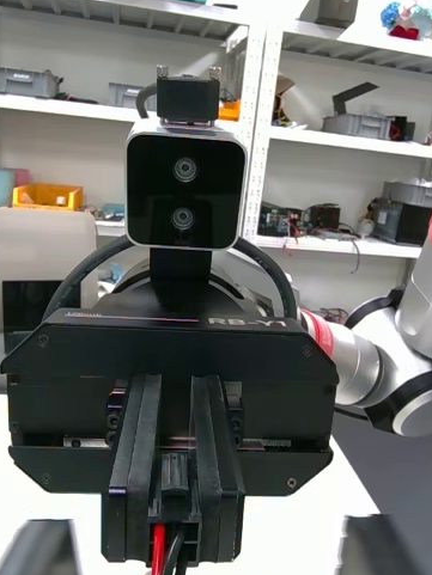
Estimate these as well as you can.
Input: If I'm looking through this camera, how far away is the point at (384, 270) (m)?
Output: 3.233m
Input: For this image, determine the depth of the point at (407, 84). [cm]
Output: 291.5cm
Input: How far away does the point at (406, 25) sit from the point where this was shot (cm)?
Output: 246.2cm
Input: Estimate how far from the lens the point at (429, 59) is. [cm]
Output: 254.7cm
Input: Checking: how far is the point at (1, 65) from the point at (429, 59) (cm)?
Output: 224.9cm
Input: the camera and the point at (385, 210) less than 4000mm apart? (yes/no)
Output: yes
